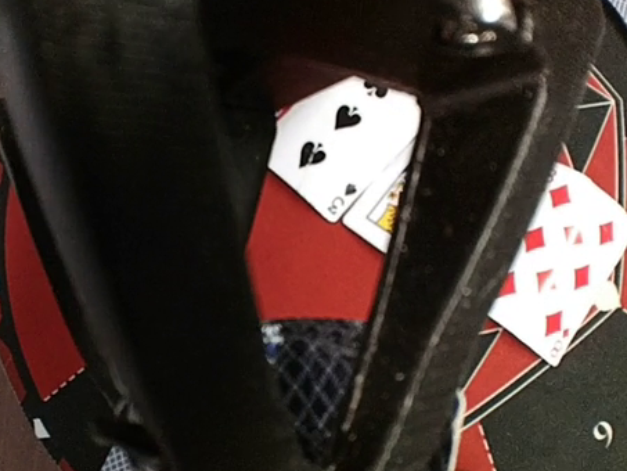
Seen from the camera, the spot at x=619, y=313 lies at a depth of 7.7 inches.
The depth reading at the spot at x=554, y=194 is 8.0 inches.
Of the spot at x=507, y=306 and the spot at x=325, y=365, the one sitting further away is the spot at x=507, y=306.
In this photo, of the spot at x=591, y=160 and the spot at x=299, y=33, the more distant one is the spot at x=591, y=160.
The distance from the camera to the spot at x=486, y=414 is 7.6 inches.
